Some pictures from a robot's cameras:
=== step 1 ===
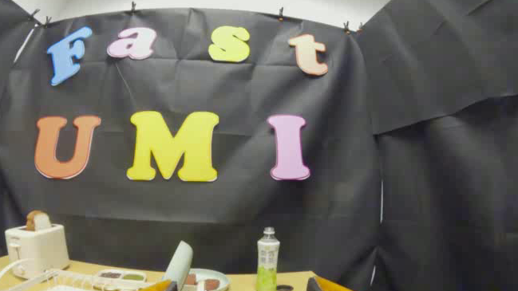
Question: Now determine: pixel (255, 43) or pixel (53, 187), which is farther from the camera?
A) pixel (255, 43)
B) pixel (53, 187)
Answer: A) pixel (255, 43)

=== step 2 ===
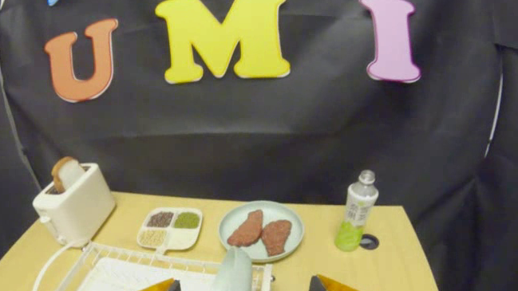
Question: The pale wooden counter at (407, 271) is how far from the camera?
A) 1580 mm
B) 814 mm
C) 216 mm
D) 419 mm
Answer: D) 419 mm

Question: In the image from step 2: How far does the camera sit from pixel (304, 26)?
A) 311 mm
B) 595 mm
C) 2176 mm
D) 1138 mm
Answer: B) 595 mm

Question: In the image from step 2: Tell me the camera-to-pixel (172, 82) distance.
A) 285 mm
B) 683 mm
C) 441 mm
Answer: B) 683 mm

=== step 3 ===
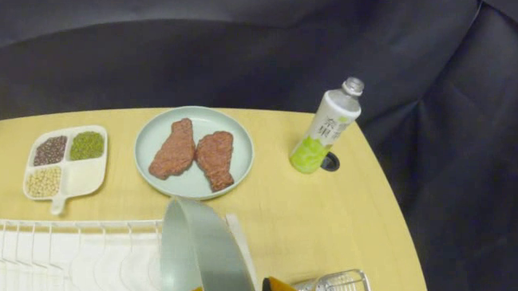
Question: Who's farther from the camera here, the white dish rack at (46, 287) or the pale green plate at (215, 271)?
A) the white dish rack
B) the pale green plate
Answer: A) the white dish rack

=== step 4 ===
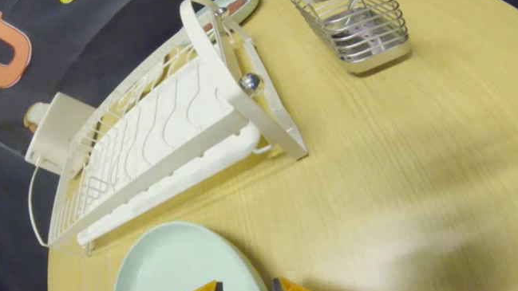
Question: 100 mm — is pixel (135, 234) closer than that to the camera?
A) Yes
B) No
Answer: B) No

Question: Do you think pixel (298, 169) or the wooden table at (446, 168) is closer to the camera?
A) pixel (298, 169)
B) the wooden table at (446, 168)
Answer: B) the wooden table at (446, 168)

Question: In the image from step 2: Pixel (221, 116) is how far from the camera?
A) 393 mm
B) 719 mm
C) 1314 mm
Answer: B) 719 mm

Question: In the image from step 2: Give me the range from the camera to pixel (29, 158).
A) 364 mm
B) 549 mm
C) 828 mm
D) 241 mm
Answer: C) 828 mm

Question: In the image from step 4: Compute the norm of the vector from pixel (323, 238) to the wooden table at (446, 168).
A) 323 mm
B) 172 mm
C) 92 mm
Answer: C) 92 mm

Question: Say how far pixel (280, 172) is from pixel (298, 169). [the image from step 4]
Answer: 15 mm

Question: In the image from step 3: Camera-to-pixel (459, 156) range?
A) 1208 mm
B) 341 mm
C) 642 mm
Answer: C) 642 mm

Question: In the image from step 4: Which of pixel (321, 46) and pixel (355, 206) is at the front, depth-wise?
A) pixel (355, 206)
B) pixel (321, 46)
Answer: A) pixel (355, 206)

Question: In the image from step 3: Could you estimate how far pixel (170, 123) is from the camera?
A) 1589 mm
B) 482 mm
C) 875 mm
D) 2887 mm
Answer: B) 482 mm

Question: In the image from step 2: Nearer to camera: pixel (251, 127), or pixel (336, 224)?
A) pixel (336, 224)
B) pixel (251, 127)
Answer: A) pixel (336, 224)

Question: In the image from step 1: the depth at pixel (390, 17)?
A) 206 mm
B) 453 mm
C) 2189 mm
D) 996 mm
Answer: D) 996 mm

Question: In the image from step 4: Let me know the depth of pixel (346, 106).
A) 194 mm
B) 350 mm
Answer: A) 194 mm

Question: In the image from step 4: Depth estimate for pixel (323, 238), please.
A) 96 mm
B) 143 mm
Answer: B) 143 mm

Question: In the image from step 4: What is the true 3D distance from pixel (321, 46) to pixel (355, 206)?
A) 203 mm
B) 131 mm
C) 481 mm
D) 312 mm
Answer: A) 203 mm

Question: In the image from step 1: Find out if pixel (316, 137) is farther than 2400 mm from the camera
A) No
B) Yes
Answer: A) No

